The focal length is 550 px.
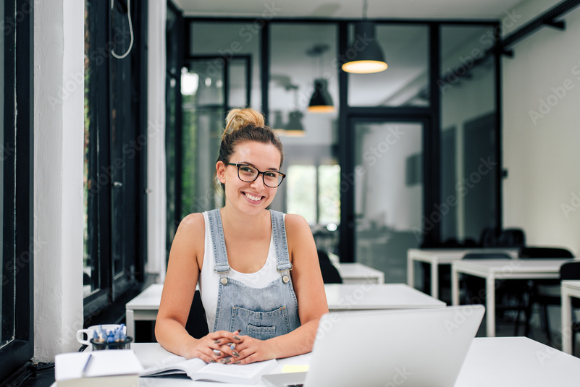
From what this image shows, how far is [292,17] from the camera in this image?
241 inches

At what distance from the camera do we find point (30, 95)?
1457 millimetres

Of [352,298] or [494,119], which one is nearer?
[352,298]

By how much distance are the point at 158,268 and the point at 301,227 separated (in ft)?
8.03

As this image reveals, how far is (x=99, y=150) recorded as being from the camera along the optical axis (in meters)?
2.68

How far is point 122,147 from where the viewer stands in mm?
3200

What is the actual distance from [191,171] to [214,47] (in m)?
1.40

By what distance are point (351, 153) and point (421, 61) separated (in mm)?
1336

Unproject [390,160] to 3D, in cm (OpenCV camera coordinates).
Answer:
(115, -37, 627)

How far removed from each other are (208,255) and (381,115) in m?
4.84

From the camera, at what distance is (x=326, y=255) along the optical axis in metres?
3.13

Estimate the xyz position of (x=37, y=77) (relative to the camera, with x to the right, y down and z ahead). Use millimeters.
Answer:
(-696, -321, 1492)

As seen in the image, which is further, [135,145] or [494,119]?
[494,119]

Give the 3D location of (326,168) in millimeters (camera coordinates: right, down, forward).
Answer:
(415, -286, 6167)

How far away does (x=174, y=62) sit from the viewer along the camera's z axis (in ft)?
17.4

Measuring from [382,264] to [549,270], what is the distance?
2.48 metres

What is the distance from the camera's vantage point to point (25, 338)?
4.76ft

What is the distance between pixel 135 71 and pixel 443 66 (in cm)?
394

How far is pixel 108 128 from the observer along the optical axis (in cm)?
269

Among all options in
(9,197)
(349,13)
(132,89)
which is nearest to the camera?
(9,197)

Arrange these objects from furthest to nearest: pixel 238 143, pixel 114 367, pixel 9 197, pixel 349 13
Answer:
pixel 349 13 → pixel 238 143 → pixel 9 197 → pixel 114 367

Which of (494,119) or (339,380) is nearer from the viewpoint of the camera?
(339,380)

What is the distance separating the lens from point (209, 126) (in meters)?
5.87
